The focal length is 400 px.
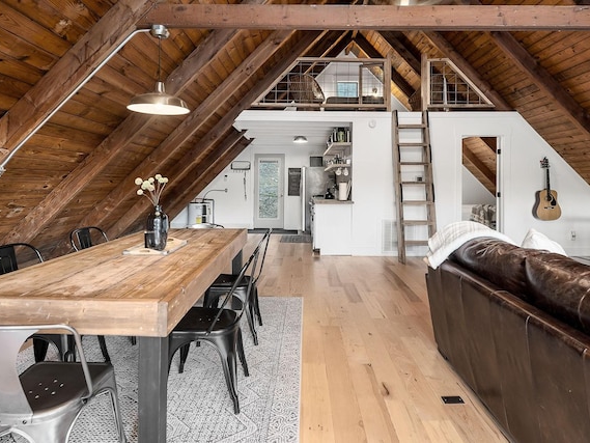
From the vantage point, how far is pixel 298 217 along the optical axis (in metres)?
10.5

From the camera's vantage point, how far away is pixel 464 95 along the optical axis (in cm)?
744

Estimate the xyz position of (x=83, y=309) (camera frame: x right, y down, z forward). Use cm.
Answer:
(-71, 29, 137)

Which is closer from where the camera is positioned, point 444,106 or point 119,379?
point 119,379

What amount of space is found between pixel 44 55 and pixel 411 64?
6.65m

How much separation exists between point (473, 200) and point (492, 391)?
329 inches

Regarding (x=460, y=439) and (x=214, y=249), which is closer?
(x=460, y=439)

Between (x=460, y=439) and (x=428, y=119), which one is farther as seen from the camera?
(x=428, y=119)

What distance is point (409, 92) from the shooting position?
8.87 m

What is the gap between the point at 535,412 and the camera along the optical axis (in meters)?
1.42

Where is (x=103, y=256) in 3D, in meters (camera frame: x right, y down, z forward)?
(-1.05, 0.19, 2.25)

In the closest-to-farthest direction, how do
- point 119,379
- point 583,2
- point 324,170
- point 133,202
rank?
point 119,379, point 583,2, point 133,202, point 324,170

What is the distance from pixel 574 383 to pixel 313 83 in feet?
20.6

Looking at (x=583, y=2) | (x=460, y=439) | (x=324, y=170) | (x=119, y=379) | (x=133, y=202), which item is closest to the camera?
(x=460, y=439)

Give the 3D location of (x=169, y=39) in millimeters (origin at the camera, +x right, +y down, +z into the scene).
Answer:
(-974, -1411, 3172)

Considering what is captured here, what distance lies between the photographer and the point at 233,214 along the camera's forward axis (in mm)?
10400

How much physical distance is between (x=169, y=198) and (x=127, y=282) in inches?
243

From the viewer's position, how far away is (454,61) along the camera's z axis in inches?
235

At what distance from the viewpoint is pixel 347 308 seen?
3646 millimetres

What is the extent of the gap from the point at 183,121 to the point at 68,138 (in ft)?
5.16

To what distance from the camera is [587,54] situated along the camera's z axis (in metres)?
4.26

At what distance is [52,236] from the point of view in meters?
4.29

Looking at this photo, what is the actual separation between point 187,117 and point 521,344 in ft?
13.2
